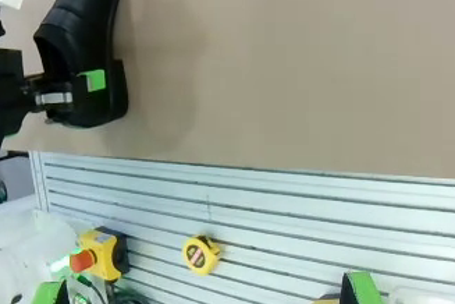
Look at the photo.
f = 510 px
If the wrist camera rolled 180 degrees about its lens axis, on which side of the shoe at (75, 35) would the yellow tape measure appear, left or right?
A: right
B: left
B
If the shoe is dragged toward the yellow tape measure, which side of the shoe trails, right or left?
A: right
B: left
B
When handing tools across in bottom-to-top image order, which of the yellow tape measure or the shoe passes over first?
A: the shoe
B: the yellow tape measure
B
